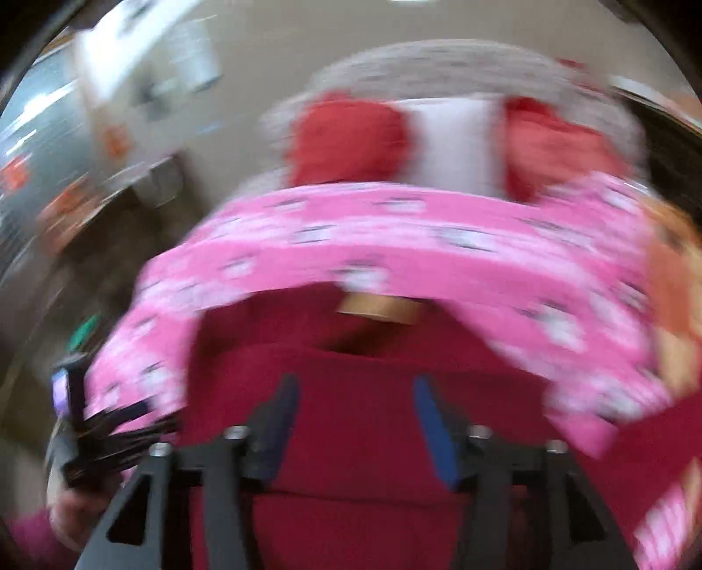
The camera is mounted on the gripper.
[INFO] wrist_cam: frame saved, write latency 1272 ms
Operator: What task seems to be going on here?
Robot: Someone seems to be using two grippers to handle or fold a dark red garment on a bed.
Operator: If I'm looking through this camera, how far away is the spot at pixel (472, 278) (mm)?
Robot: 227
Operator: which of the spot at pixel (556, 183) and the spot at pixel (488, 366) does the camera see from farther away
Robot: spot at pixel (556, 183)
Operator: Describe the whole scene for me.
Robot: A dark red garment lies on a bed with a pink patterned cover, and red cushions and a white pillow sit at the head. Two dark gripper fingers with blue on them reach in from the bottom, and a hand holds another gripper at the left. The picture is blurred, with dark furniture on both sides of the bed.
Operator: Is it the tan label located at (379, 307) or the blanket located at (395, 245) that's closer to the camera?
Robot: tan label
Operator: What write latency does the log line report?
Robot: The log line reports a write latency of 1272 ms.
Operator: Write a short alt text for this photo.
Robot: A blurry view of a dark red garment spread on a bed, with two grippers in the foreground.
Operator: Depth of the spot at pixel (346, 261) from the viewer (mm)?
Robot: 279
